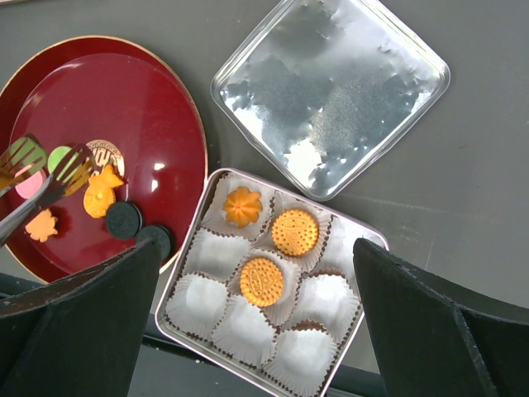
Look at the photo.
[request] If a gripper meant to grasp the leftmost of the pink round cookie seen at <26, 188> or the paper cup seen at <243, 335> in the image slipped onto the other one, which did it end up grasping?
[reply] the paper cup
[request] To push the red plate seen at <91, 88> out of the shot without it ever being centred, should the camera turn left or right?
[reply] right
[request] Is pulling the paper cup to the right in the photo a way to move it away from the pink round cookie seen at <26, 188>?
[reply] yes
[request] If this photo were mirrored side-to-side, on which side of centre would the red plate seen at <91, 88> be: left or right?
[reply] right
